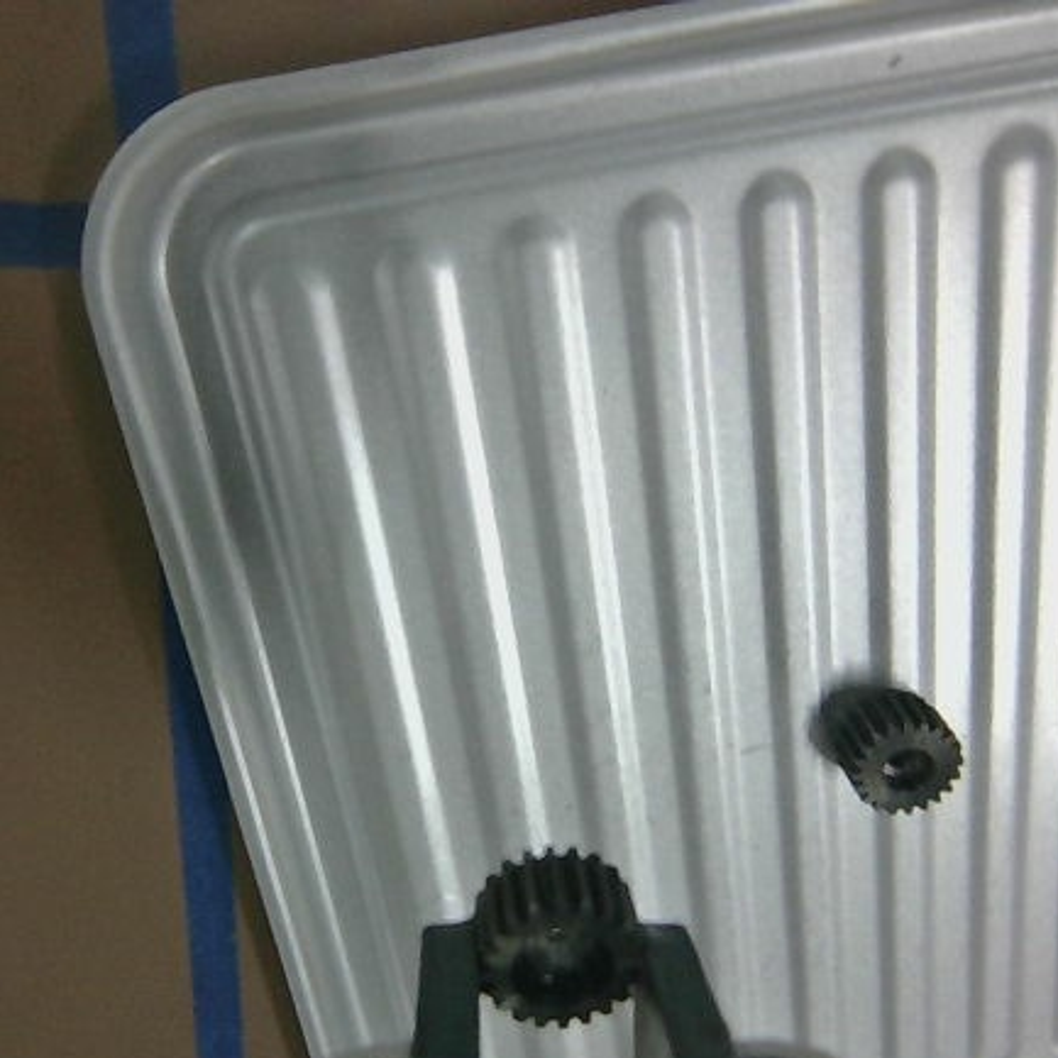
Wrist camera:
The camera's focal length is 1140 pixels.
How wide must the gripper open to fit around the black toothed bearing gear @ (553, 924) (cm)?
2.1 centimetres.
So how far is the black toothed bearing gear @ (553, 924) from the ridged silver tray @ (421, 489)?
A) 8.2 centimetres B) 3.9 centimetres
A
Can you see whether the black toothed bearing gear @ (553, 924) or the ridged silver tray @ (421, 489) is farther from the camera?
A) the ridged silver tray B) the black toothed bearing gear
A
